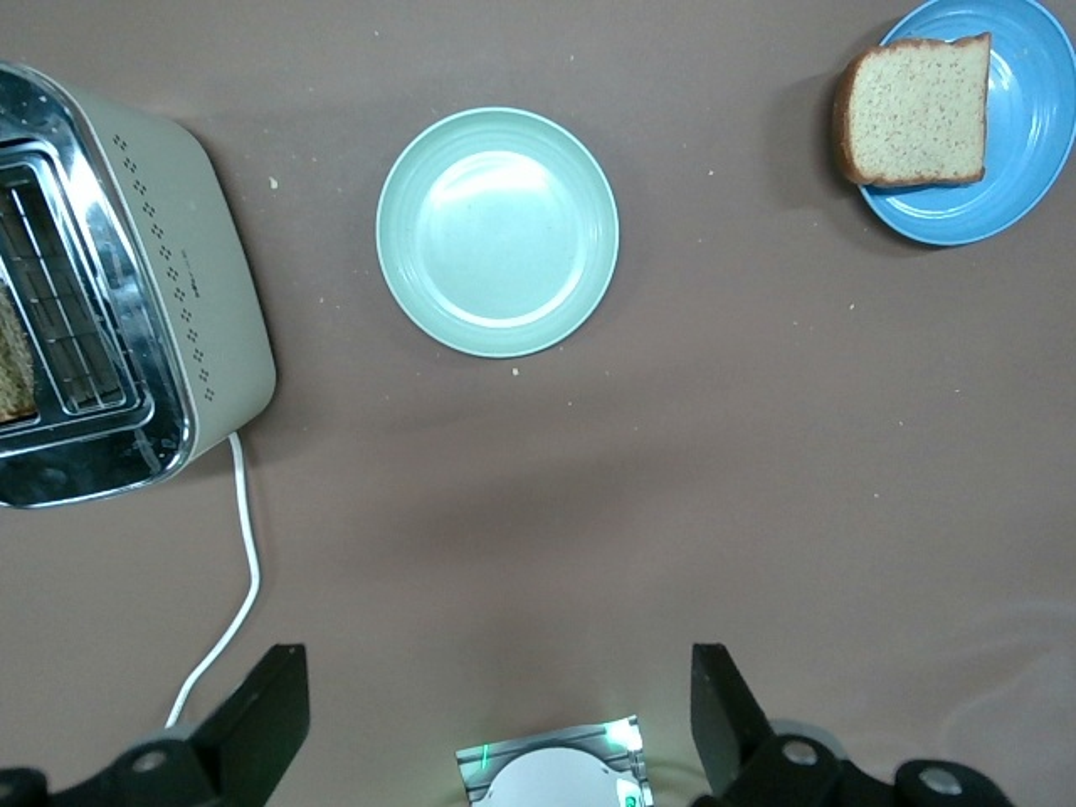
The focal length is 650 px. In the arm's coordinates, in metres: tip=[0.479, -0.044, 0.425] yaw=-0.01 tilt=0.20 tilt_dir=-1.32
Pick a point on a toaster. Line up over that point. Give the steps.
Toaster: pixel (125, 273)
Spot straight below the gripper: (506, 349)
Offset right in the picture ≈ -0.217 m
Offset up in the picture ≈ 0.082 m
Picture right, in the arm's axes = (cos(yaw), sin(yaw)) = (cos(-0.01), sin(-0.01)) = (1.000, -0.010)
Picture up, in the arm's axes = (-sin(yaw), cos(yaw)) = (0.010, 1.000)
Move = offset right * picture right + offset up * picture up = -0.217 * (1.000, -0.010) + 0.082 * (0.010, 1.000) = (-0.216, 0.084) m
New position = tip + move = (0.479, -0.044) + (-0.216, 0.084) = (0.263, 0.040) m
Distance to move = sqrt((-0.216)^2 + 0.084^2) = 0.232 m
Lined up already (within 0.02 m)? 0.232 >= 0.02, so no
